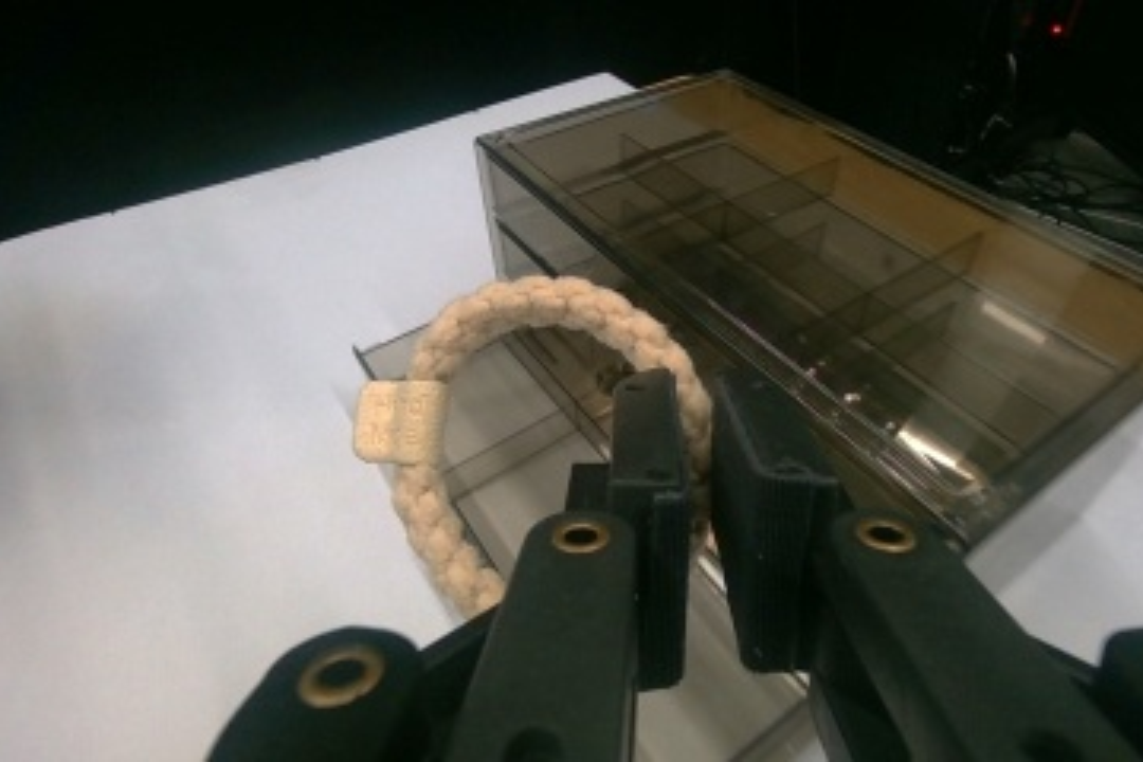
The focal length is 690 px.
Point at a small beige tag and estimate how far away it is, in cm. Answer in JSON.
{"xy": [398, 420], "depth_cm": 9.5}
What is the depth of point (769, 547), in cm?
7.4
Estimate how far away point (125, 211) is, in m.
0.442
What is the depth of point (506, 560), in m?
0.262
